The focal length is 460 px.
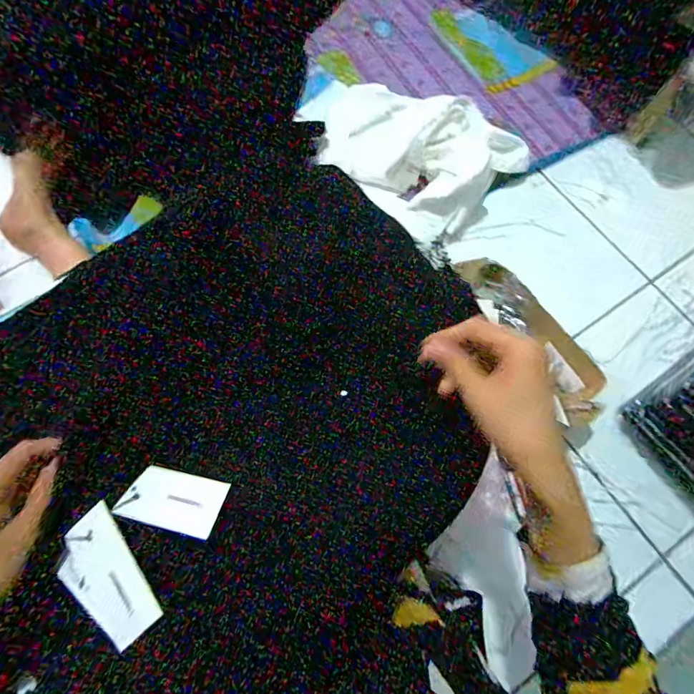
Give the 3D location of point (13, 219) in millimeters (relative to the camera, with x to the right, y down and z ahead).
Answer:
(-535, -205, 742)

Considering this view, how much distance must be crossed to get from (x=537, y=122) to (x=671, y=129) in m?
0.235

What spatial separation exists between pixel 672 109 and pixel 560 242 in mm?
323

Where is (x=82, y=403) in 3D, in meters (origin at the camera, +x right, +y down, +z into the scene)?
(-0.218, 0.046, 0.382)

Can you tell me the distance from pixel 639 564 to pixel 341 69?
0.987m

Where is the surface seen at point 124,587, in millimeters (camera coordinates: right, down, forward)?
(-153, 165, 317)

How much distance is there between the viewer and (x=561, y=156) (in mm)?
856

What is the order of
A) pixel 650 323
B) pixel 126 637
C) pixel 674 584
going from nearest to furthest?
pixel 126 637 → pixel 674 584 → pixel 650 323

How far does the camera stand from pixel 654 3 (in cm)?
83.1

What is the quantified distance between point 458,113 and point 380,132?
0.423 feet

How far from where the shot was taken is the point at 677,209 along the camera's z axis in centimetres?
83.2

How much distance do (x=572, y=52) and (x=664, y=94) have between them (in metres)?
0.202

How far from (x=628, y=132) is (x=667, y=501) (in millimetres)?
661

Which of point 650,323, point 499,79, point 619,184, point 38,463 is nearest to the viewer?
point 38,463

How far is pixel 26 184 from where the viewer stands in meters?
0.741

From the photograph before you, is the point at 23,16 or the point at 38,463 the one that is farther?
the point at 23,16

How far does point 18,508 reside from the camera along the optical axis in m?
0.342

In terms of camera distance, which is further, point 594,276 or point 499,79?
point 499,79

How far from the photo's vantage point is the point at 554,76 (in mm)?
923

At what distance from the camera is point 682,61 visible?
798 mm

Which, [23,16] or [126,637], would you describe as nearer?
[126,637]

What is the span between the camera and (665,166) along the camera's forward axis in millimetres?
858

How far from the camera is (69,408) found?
1.239 ft
